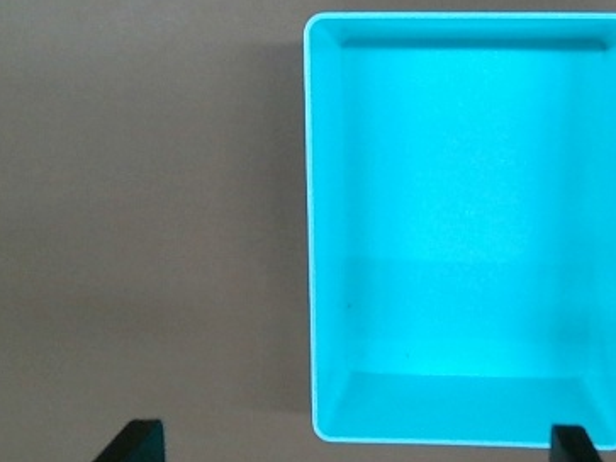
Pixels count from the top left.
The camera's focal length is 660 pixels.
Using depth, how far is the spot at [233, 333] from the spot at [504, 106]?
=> Straight line: 31.8 cm.
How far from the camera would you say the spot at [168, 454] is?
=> About 66.5 cm.
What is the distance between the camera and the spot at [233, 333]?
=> That's 62.4 cm.
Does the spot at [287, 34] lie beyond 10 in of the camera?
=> yes
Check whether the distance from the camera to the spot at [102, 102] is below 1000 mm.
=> yes
